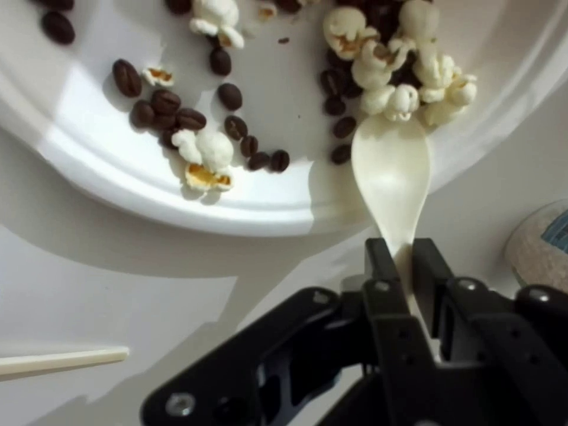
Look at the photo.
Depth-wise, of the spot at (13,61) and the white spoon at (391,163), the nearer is the spot at (13,61).
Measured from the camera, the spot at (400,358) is 8.7 cm away.
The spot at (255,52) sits 16.2 cm from the camera.
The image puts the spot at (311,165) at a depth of 19.7 cm.
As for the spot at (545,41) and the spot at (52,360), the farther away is the spot at (52,360).
